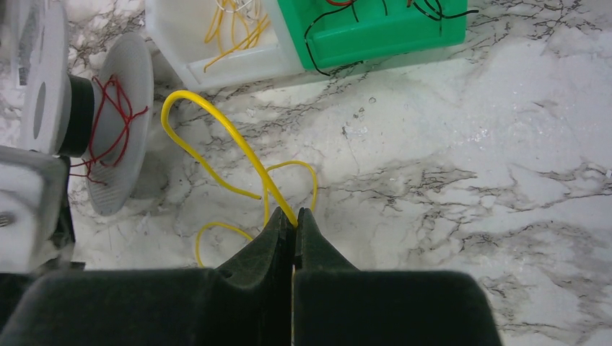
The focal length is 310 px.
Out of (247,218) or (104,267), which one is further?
(104,267)

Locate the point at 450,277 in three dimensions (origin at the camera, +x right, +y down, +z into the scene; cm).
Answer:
(1.5, 1.1, 3.4)

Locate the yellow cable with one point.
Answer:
(226, 121)

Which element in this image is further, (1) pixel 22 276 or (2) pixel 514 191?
(2) pixel 514 191

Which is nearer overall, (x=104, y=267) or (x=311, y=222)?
(x=311, y=222)

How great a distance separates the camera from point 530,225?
0.736 ft

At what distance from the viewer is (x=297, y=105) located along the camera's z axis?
11.53 inches

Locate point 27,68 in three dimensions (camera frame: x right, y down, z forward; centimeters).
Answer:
(-40.8, -15.4, 45.0)

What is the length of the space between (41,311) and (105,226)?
1.440 feet

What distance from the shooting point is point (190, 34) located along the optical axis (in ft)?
0.958

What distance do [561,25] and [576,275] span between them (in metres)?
0.175

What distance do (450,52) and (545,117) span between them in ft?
0.270

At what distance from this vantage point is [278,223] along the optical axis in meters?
0.119

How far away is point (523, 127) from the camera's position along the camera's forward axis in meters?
0.225

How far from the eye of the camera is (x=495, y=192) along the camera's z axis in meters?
0.232

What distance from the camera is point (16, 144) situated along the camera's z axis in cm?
47.1

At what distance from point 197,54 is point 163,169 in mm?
138

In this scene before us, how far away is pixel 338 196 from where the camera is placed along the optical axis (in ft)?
0.916
